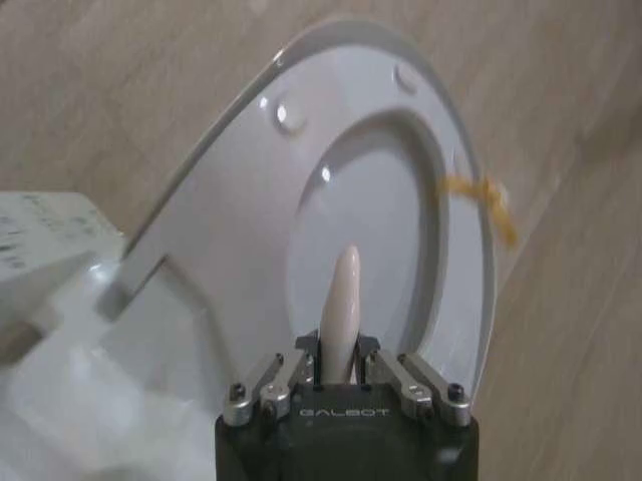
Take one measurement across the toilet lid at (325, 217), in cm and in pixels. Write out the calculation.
Physical size ≈ 38.7 cm
Endpoints: (215, 125), (484, 350)
Size in pixels = √((484 - 215)² + (350 - 125)²) = 351 px
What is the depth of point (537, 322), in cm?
76.1
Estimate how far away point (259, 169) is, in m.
0.324
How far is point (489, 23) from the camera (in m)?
0.880
